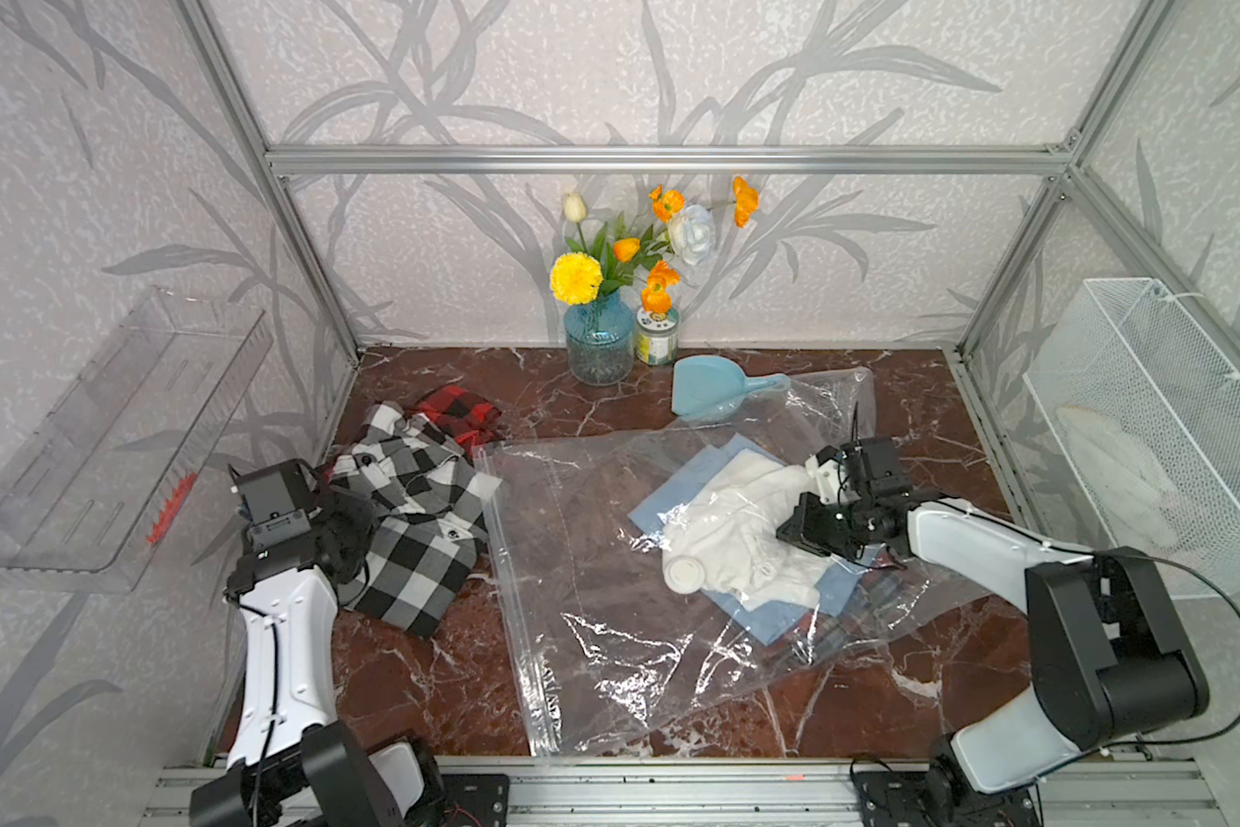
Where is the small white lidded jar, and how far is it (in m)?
(655, 346), 1.175 m
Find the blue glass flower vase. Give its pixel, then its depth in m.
(601, 351), 1.100 m
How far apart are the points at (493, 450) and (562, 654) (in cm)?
32.4
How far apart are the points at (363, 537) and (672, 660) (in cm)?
40.0
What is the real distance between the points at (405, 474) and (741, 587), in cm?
49.1
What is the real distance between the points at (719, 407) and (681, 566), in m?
0.322
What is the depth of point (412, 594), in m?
0.898
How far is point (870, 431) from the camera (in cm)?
103.8
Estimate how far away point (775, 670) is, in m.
0.854
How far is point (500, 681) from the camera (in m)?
0.848
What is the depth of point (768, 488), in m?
0.982
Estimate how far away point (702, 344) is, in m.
1.272
